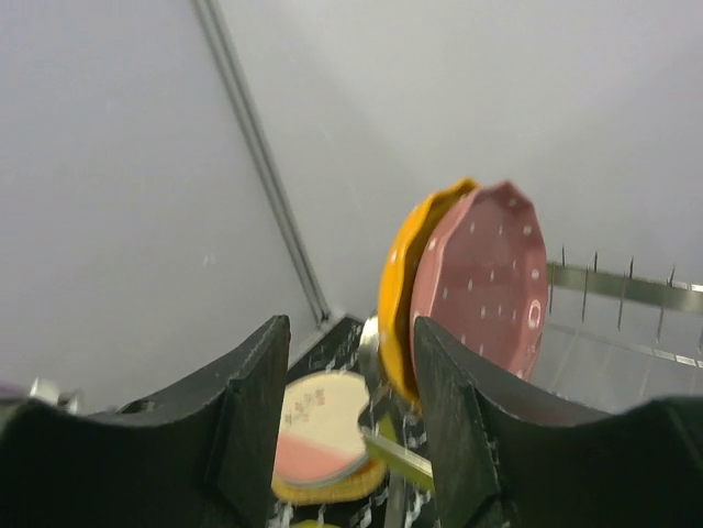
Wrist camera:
- distance from fingertips to the pink plate at <481, 270> (mm): 195
- the orange plate at <413, 235> left-right relation to gripper: right
- axial distance tip to the orange plate at <413, 235> (mm): 121
